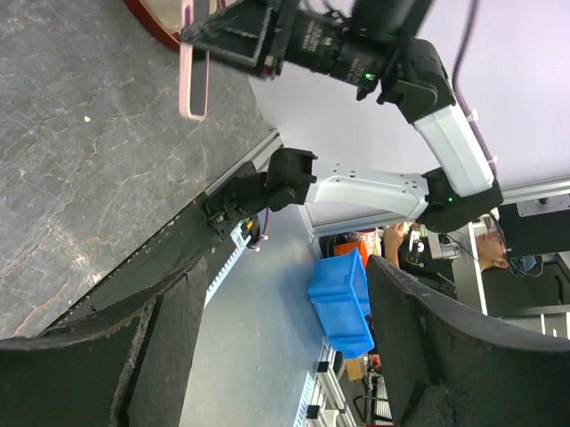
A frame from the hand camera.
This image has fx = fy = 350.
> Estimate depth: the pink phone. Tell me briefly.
35.8 centimetres from the camera.
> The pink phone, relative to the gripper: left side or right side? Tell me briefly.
Left for the pink phone.
